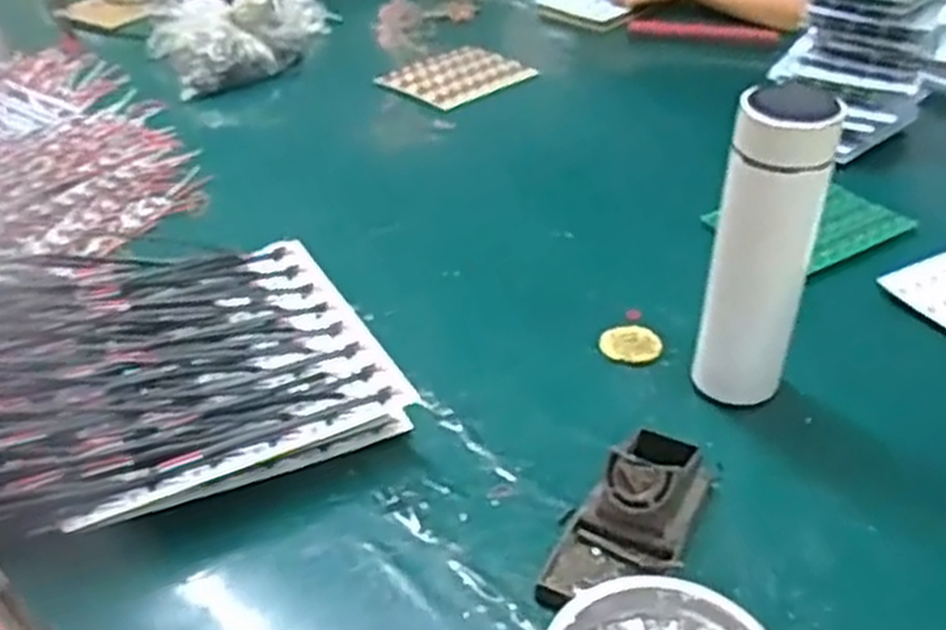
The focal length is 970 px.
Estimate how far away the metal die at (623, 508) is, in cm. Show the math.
Endpoints: (648, 429), (556, 610)
Real size ≈ 12.8 cm
Apparent size = √((648 - 556)² + (610 - 429)²) = 203 px
Distance = focal length · real size / apparent size = 970 · 12.8 / 203 = 61.2 cm
